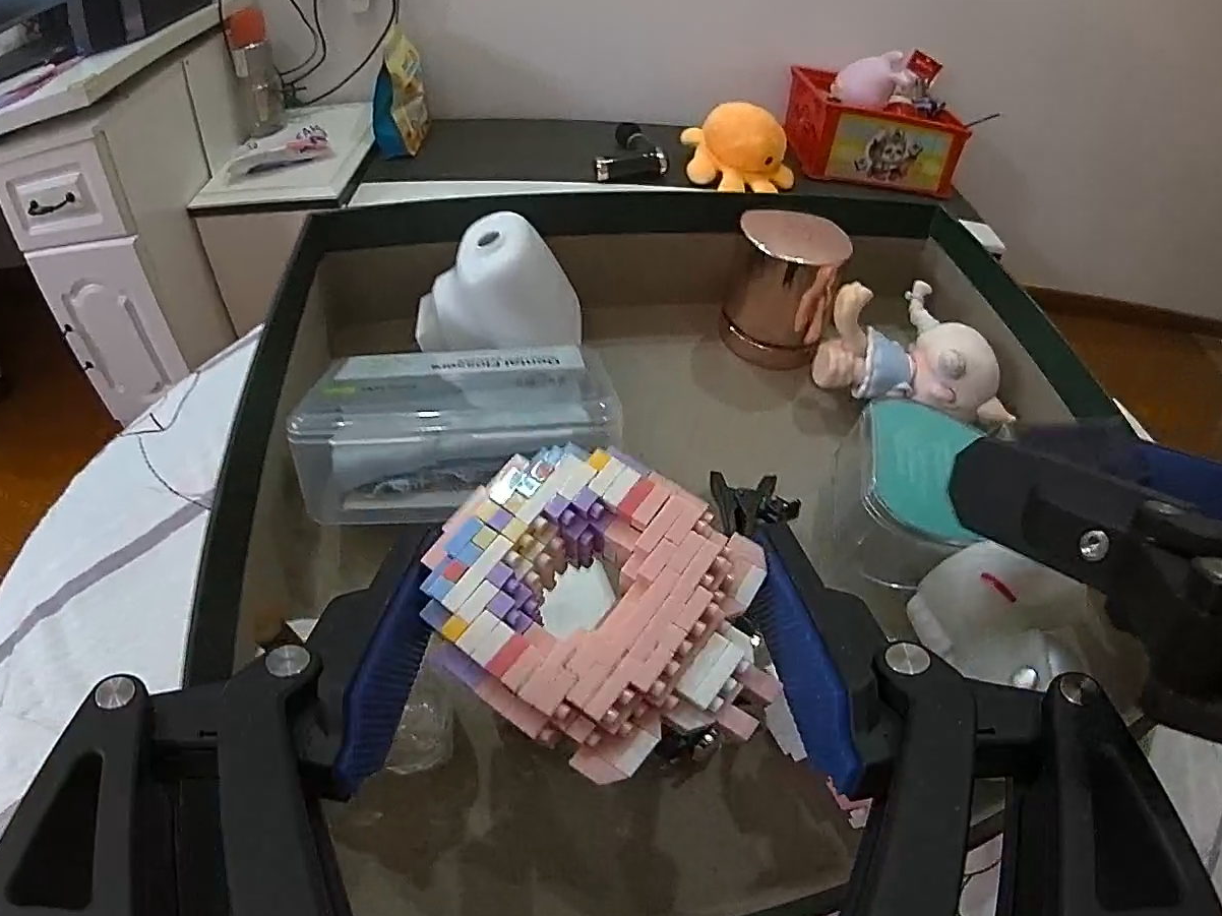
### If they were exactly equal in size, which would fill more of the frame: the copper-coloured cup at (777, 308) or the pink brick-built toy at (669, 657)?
The pink brick-built toy

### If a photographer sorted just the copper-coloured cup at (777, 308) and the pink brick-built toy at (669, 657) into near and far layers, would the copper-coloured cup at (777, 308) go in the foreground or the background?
The background

